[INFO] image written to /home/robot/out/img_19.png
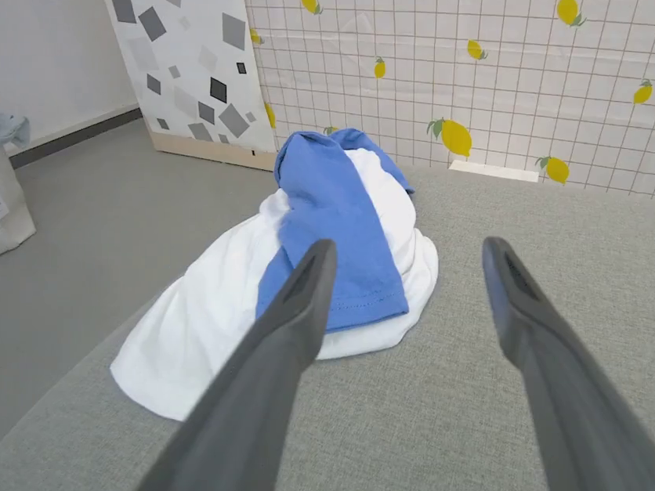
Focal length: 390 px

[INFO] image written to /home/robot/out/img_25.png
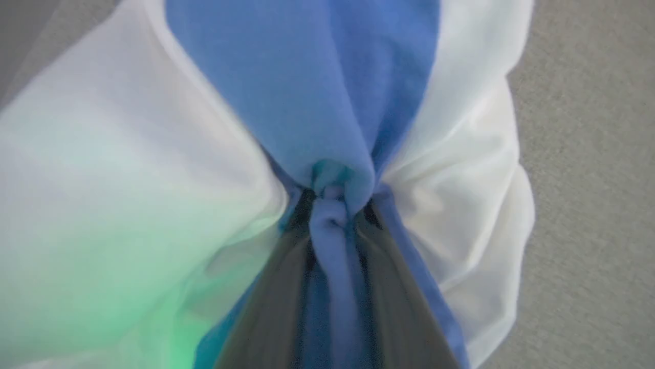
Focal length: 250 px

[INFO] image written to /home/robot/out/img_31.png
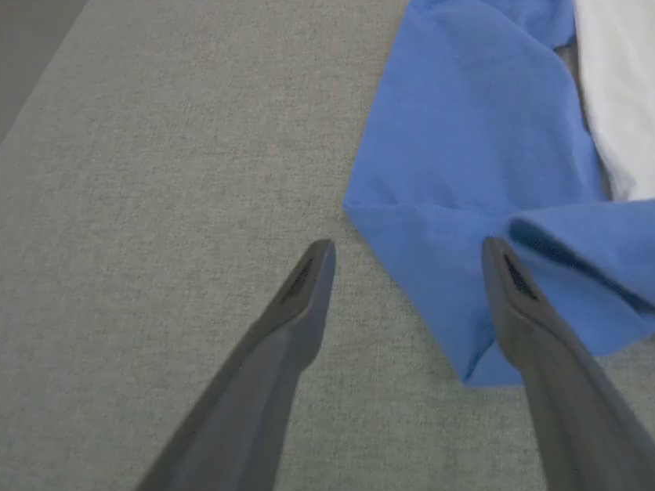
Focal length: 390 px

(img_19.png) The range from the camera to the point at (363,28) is 89.3 cm.
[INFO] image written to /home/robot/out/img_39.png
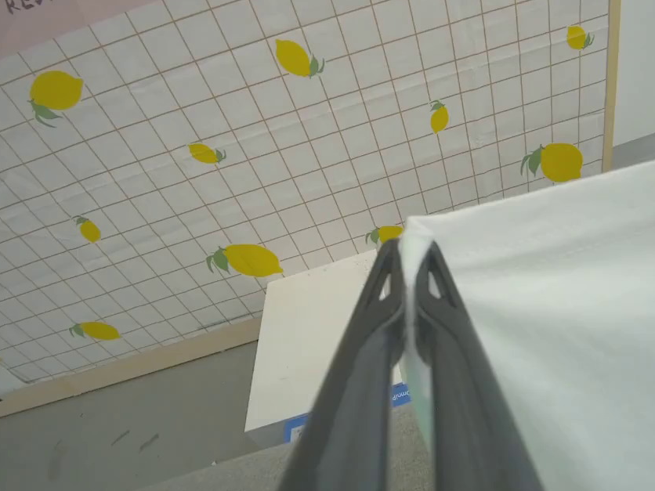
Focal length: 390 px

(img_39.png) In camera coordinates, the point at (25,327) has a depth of 81.7 cm.
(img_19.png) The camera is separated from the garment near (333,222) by 28.2 cm.
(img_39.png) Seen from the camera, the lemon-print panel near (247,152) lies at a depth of 61.2 cm.
